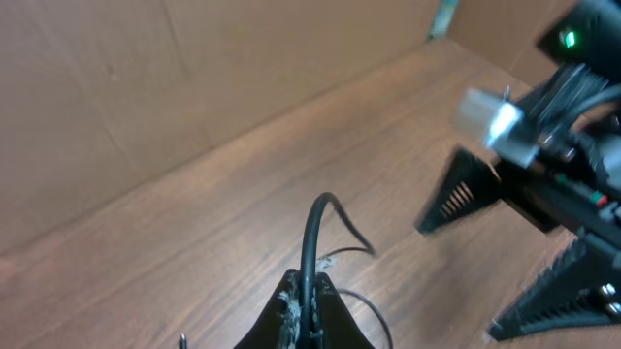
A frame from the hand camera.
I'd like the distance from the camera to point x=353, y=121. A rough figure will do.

70 centimetres.

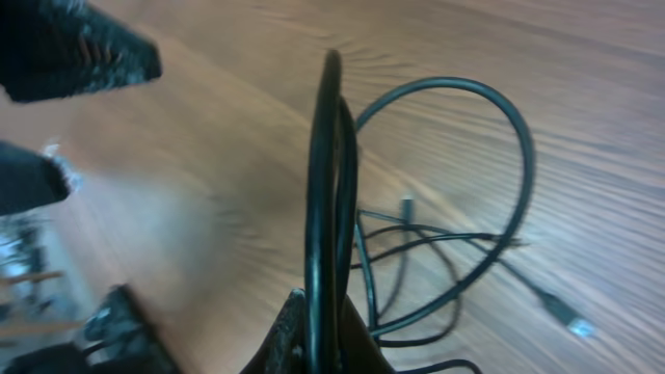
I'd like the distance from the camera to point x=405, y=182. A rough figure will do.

38 centimetres.

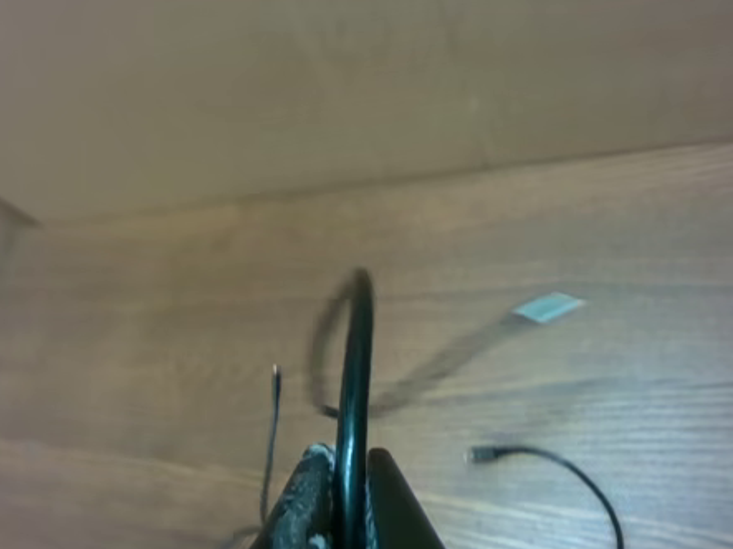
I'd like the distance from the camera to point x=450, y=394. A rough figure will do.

55 centimetres.

